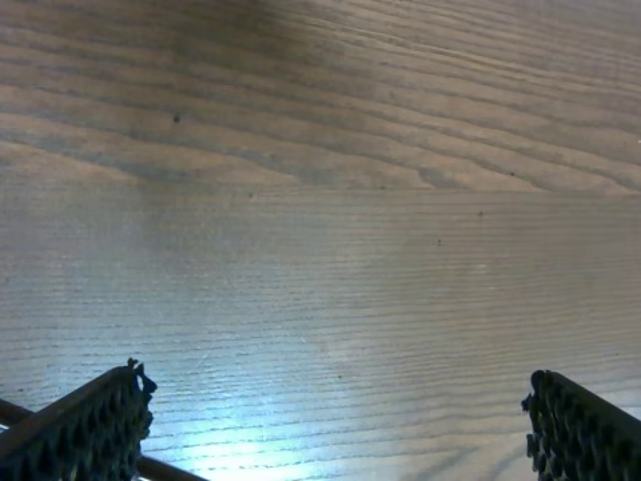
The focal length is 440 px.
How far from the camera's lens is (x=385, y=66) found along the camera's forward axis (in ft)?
0.896

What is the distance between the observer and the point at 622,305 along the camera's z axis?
340 millimetres

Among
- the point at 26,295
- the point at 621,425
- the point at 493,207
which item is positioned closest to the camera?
the point at 621,425

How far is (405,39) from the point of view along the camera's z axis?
27.7 cm

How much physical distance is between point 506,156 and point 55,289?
0.289 m

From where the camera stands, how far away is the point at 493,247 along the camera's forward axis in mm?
300

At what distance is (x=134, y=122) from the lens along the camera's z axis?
231 millimetres

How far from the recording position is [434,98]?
28.4cm

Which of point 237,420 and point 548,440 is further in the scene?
point 237,420

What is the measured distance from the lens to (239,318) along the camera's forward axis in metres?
0.249

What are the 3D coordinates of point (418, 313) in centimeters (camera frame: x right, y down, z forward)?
(6.5, 4.8, 28.3)

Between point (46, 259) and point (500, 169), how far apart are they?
281mm

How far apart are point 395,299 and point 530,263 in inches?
4.47

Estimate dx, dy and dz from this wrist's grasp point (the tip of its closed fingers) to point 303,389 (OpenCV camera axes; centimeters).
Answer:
(-1.5, 5.5, 16.6)

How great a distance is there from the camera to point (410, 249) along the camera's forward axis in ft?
0.921

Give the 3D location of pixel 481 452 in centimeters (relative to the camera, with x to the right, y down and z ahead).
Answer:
(11.5, 15.1, 30.0)

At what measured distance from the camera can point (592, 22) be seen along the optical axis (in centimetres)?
32.5

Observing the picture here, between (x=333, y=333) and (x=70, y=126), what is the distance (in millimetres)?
180

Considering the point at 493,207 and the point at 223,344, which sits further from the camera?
the point at 493,207

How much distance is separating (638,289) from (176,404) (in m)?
0.365

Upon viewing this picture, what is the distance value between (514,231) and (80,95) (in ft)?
0.922

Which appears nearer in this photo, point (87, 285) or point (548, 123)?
point (87, 285)

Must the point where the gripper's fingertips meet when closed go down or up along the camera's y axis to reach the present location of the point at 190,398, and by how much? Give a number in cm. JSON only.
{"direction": "down", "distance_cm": 5.3}

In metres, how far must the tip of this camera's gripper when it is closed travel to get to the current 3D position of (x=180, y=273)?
0.166

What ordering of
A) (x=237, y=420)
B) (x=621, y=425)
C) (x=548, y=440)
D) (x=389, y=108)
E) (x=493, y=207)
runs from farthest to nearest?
1. (x=493, y=207)
2. (x=389, y=108)
3. (x=237, y=420)
4. (x=548, y=440)
5. (x=621, y=425)

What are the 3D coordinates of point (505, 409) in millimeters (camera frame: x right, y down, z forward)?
(135, 123, 306)

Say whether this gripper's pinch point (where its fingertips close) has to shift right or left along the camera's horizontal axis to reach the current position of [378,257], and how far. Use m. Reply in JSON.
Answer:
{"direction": "right", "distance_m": 0.032}
